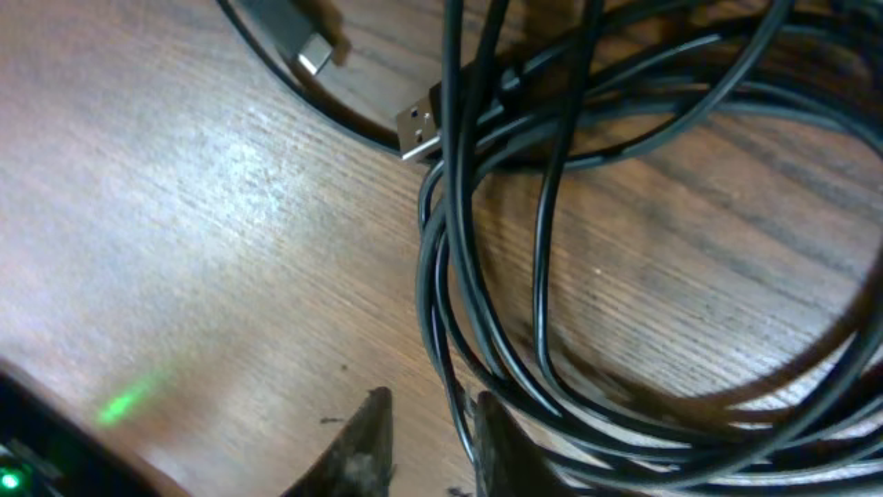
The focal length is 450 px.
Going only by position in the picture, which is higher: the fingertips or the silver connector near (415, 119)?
In the picture, the silver connector near (415, 119) appears higher than the fingertips.
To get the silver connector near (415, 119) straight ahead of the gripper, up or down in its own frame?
It's up in the gripper's frame.
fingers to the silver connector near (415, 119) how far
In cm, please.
The silver connector near (415, 119) is 6.9 cm away.
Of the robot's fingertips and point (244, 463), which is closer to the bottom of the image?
Point (244, 463) is closer to the bottom edge than the robot's fingertips.
